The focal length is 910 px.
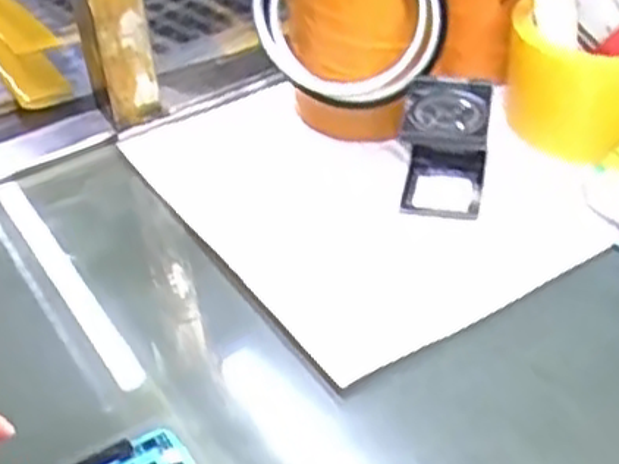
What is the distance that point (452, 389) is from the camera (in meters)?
0.349

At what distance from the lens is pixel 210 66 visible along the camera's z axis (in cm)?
54.5

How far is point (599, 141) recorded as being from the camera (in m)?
0.456

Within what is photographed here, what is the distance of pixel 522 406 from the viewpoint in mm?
338

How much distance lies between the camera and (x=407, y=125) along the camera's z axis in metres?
0.413

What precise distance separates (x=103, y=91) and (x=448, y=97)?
200 mm

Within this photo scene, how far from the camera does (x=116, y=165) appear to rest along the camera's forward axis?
1.616ft

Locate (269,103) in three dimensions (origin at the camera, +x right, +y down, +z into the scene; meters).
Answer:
(-0.024, -0.075, 0.528)

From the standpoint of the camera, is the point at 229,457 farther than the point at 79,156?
No

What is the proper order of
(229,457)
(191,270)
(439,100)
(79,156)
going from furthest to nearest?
1. (191,270)
2. (79,156)
3. (439,100)
4. (229,457)

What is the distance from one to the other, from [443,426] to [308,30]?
0.732 feet

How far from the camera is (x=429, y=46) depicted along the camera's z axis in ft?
1.397

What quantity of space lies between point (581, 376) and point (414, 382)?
0.062m

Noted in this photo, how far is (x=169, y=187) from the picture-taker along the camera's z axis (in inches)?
20.97

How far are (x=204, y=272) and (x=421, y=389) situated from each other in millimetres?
263

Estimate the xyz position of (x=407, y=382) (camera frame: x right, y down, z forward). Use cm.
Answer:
(3.8, 5.8, 35.4)

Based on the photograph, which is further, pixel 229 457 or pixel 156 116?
pixel 156 116

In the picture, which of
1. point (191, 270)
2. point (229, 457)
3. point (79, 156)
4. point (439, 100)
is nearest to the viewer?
point (229, 457)

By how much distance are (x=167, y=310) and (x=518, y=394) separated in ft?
1.009

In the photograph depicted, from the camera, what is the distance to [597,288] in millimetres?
384

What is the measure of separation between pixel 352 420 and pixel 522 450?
6.3cm

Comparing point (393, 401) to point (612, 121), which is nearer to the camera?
point (393, 401)

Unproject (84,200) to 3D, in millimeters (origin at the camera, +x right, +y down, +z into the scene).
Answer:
(-118, -17, 471)
